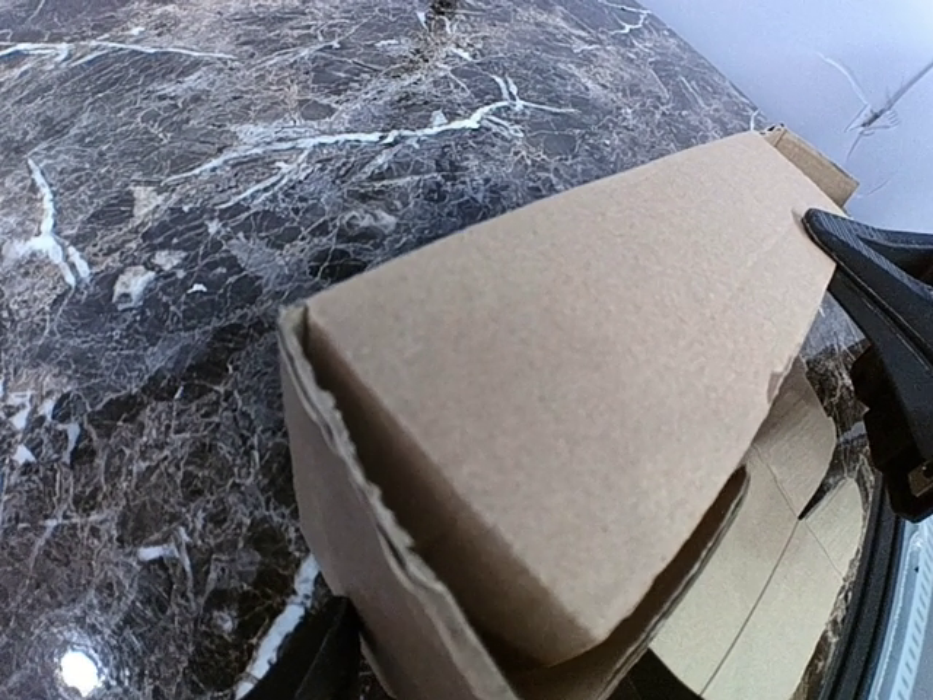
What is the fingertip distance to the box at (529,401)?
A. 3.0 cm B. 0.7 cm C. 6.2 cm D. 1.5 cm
C. 6.2 cm

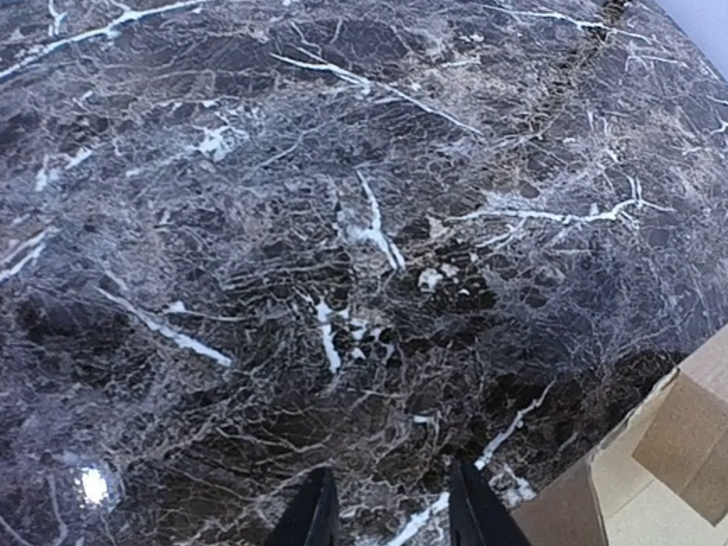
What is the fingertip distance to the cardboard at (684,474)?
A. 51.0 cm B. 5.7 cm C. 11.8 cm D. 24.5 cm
C. 11.8 cm

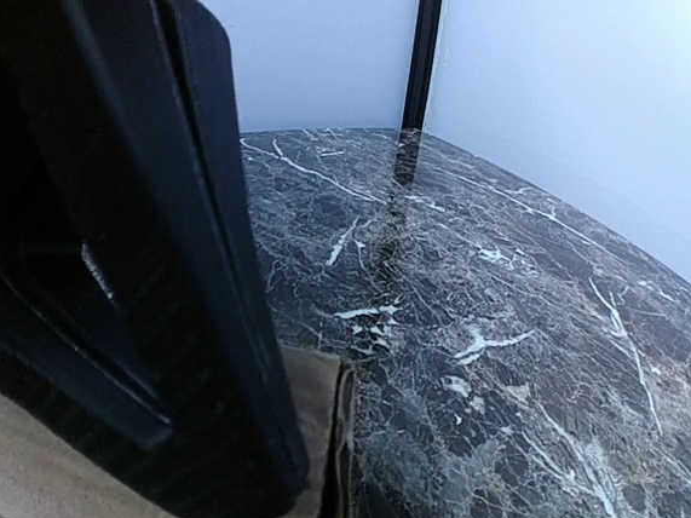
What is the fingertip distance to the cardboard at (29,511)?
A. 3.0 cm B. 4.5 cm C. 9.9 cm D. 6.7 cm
D. 6.7 cm

